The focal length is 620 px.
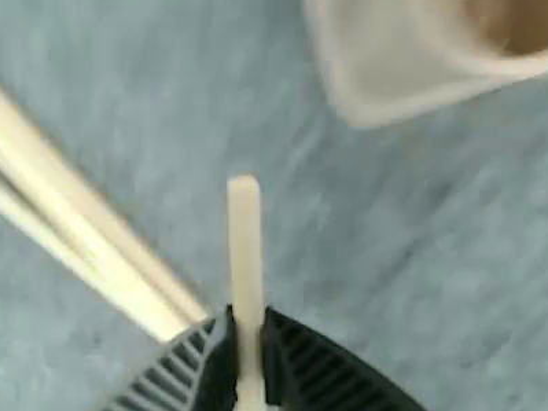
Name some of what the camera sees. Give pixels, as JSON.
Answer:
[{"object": "basket", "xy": [412, 62]}]

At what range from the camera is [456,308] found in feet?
0.843

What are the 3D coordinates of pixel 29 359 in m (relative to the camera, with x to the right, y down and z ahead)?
(-0.104, 0.065, 0.269)

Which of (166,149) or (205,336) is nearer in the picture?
(205,336)

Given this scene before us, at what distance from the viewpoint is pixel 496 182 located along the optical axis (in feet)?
0.812

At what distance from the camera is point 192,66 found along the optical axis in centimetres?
24.4

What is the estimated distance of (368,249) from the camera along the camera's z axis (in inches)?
10.02

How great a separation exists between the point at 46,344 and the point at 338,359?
0.196 metres

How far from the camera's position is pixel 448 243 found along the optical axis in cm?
25.2

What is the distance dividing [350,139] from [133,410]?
6.68 inches

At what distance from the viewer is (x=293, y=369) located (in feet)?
0.349

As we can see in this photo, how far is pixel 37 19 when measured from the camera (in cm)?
24.3

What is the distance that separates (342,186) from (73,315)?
125 millimetres

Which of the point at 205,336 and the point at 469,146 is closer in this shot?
the point at 205,336

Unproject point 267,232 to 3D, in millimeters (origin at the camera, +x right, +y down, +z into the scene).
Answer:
(-3, 11, 256)

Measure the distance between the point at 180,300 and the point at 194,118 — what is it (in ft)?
0.244

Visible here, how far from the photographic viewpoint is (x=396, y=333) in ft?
0.853
